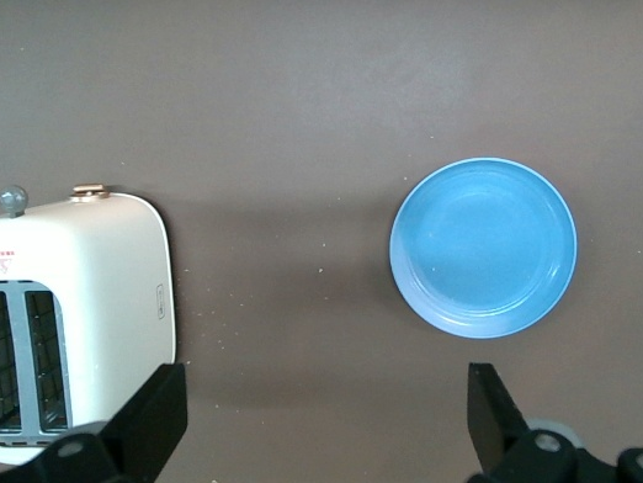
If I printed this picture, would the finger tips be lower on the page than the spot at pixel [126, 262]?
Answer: yes
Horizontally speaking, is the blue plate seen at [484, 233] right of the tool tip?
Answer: yes
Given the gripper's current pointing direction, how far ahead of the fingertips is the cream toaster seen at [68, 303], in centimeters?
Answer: 22.7 cm
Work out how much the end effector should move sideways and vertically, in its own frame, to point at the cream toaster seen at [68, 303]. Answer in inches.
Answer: left: 9.2 in, down: 2.0 in
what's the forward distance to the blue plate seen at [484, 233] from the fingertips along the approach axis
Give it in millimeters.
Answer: 360 mm
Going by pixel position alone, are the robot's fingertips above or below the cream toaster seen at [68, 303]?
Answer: below
